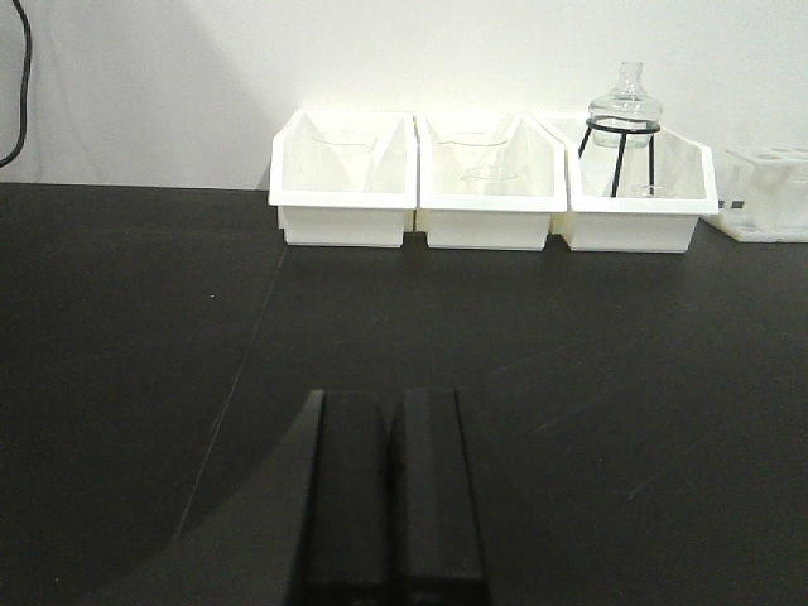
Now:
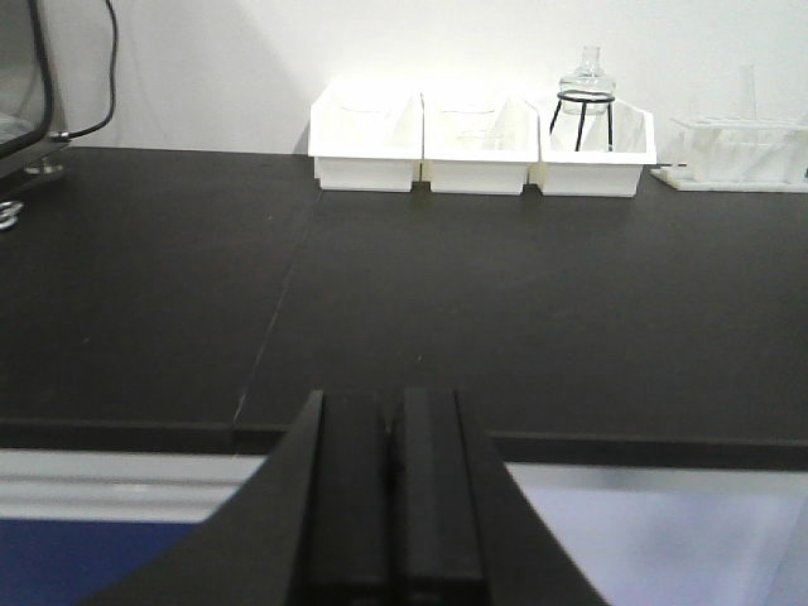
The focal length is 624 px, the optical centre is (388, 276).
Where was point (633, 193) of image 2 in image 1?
[684, 249]
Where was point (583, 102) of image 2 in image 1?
[622, 133]
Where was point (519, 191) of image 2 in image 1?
[540, 245]
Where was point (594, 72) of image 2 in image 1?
[634, 94]
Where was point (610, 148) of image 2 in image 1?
[652, 189]
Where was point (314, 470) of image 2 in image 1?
on the gripper
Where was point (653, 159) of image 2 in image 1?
[714, 208]
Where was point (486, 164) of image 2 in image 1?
[499, 214]
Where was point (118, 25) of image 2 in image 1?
[32, 33]
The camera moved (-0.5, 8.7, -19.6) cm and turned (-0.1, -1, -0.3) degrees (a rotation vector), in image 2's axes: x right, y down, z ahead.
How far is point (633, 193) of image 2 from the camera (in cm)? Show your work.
Match in image 1: (684, 249)
Lens distortion: small
Corrected for the turn = (684, 249) rotated by (0.1, 1, 0.3) degrees = (698, 249)
Disparity in x = 698 − 633 = 65 px
Pixels from centre = 698 − 388 = 310 px
Depth = (focal length × move right − pixels from centre × move ahead) / disparity = (624 × (-0.5) − 310 × (-19.6)) / 65 = (-312 − (-6076)) / 65 = 5764 / 65 = 88.7 cm
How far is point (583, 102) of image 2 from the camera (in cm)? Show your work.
Match in image 1: (622, 133)
Lens distortion: small
Corrected for the turn = (622, 133) rotated by (0.1, 1, 0.3) degrees = (635, 132)
Disparity in x = 635 − 583 = 52 px
Pixels from centre = 635 − 388 = 247 px
Depth = (focal length × move right − pixels from centre × move ahead) / disparity = (624 × (-0.5) − 247 × (-19.6)) / 52 = (-312 − (-4841.2)) / 52 = 4529.2 / 52 = 87.1 cm
